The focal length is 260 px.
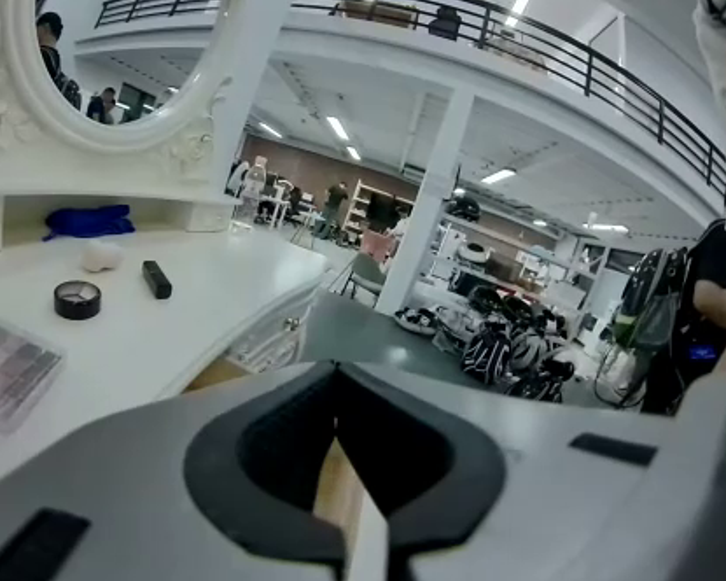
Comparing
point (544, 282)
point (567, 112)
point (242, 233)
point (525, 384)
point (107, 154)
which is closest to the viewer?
point (107, 154)

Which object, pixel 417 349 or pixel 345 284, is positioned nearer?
pixel 417 349

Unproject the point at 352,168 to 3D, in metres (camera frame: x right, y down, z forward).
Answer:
(-0.179, -2.427, 4.901)

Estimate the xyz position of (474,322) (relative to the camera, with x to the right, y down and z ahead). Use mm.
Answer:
(1155, 358, 2718)

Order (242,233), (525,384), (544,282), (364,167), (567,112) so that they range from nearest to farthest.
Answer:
1. (242,233)
2. (525,384)
3. (567,112)
4. (544,282)
5. (364,167)

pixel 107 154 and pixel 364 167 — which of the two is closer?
pixel 107 154

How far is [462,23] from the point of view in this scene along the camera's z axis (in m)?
2.04

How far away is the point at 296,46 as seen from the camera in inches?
84.19

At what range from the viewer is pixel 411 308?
2.81 m

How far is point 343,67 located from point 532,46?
2378 mm

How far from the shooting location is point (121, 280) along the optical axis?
0.26 metres

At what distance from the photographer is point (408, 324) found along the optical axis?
2493mm

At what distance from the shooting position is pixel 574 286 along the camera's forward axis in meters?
2.80

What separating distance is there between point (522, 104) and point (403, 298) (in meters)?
2.39

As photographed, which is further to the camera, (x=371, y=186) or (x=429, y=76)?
(x=371, y=186)

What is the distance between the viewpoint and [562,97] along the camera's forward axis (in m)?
1.96

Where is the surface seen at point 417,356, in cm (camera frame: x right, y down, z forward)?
(44.4, 54.3, 220.3)

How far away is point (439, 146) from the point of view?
232.9 cm

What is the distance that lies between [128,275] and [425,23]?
144.85 inches

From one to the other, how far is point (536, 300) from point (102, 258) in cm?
357.1

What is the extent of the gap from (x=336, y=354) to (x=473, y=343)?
112.3cm

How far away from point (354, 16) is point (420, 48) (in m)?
1.04

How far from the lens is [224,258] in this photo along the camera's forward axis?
1.575ft
